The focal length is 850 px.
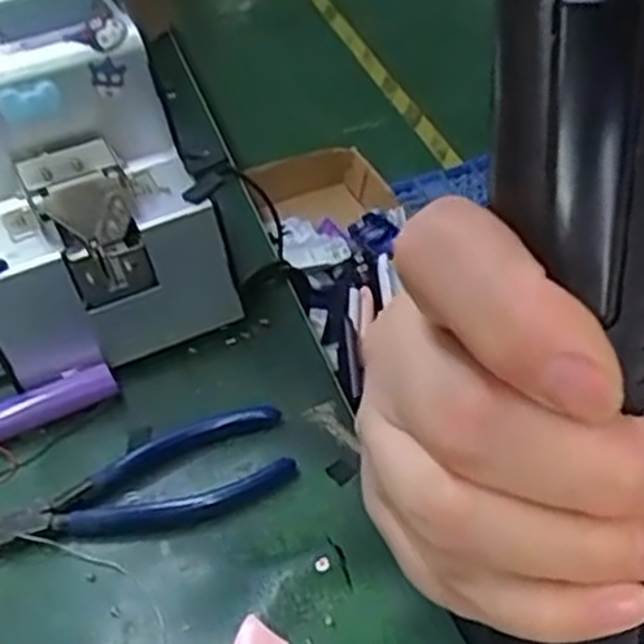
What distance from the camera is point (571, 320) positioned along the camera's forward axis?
0.139 metres

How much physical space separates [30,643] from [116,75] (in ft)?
0.876

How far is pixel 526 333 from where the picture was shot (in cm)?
13.9

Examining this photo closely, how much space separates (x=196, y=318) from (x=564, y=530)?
0.351 m

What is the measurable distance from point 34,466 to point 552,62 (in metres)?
0.363

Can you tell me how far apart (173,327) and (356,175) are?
71.2 centimetres

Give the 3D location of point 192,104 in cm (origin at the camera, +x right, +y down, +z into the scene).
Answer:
(-10.7, -18.3, 77.7)

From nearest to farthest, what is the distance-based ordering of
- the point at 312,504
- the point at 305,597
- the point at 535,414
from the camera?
1. the point at 535,414
2. the point at 305,597
3. the point at 312,504

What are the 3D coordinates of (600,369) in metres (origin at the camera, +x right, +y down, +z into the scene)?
(0.048, 0.008, 0.141)

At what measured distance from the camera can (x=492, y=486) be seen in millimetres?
148

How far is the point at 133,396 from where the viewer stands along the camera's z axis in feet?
1.531

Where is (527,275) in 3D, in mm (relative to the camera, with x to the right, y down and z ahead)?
(35, -8, 141)

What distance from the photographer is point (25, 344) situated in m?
0.445

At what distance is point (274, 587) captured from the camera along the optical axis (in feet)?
1.187

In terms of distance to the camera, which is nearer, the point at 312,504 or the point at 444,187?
the point at 312,504

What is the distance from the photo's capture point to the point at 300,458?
1.358 ft

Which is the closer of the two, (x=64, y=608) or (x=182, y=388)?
(x=64, y=608)

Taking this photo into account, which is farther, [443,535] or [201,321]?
[201,321]

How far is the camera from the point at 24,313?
43.5 cm

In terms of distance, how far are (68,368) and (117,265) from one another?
0.216ft

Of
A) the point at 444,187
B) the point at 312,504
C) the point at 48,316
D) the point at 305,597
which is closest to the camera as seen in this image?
the point at 305,597

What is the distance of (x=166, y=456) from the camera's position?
42.7cm
